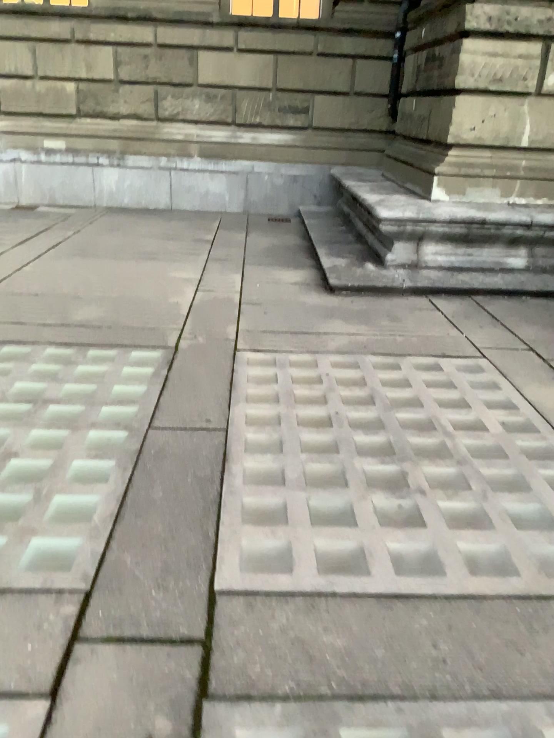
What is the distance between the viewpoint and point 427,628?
1903 millimetres

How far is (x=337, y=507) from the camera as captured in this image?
2500 millimetres

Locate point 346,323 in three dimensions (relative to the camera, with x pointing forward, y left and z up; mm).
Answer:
(4742, -546, 295)

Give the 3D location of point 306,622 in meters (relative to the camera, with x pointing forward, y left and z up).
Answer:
(1.90, -0.09, -0.81)

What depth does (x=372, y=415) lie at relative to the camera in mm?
3309

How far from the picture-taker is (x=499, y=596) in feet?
6.72

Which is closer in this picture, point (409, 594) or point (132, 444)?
point (409, 594)

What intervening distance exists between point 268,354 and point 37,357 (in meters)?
1.44

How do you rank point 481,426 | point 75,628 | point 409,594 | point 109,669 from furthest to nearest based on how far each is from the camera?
1. point 481,426
2. point 409,594
3. point 75,628
4. point 109,669

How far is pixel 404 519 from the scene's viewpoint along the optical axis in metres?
2.44

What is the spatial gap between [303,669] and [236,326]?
9.97 ft

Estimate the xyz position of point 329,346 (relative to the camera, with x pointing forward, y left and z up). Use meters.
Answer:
(4.25, -0.37, 0.10)

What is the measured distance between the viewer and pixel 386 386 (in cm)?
367

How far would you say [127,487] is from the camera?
8.34ft

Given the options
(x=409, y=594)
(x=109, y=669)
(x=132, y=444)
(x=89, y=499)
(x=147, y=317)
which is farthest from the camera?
(x=147, y=317)

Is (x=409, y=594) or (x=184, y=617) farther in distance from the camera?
(x=409, y=594)

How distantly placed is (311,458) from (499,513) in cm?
84

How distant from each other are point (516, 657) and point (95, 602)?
1290 millimetres

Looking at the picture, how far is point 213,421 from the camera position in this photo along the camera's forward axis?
124 inches

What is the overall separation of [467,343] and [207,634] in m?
3.15

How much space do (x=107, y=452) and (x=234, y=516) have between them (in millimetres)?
743

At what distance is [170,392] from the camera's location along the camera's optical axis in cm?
343

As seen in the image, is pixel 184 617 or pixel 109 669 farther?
pixel 184 617
